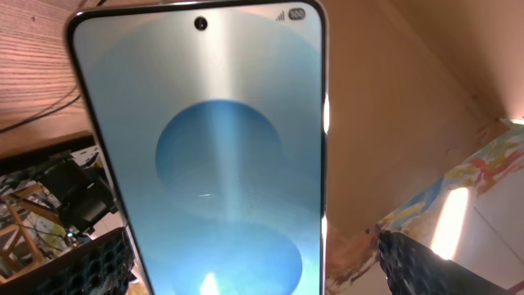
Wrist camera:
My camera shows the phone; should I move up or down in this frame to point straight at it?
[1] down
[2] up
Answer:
[2] up
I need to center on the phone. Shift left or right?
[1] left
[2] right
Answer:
[1] left
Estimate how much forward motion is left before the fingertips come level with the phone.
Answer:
8 millimeters
